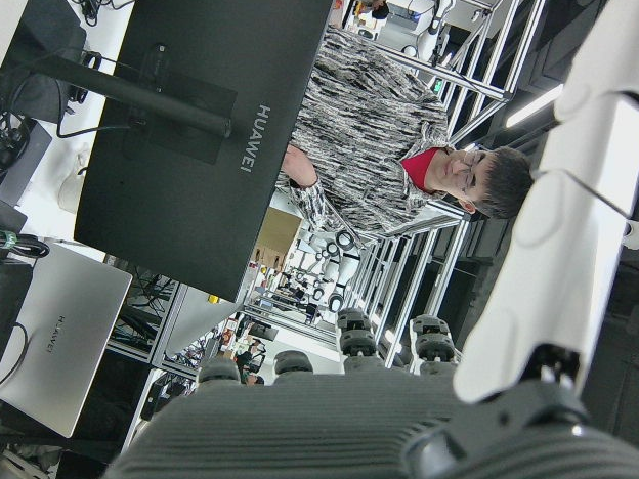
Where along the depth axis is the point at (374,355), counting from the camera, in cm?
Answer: About 25.1 centimeters.
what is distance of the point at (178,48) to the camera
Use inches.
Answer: About 30.2 inches.
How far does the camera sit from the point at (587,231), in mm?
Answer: About 140 millimeters.
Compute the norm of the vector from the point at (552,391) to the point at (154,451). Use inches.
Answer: About 3.4 inches.
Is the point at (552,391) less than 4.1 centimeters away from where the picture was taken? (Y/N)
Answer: N.
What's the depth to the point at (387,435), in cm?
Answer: About 10.2 centimeters.
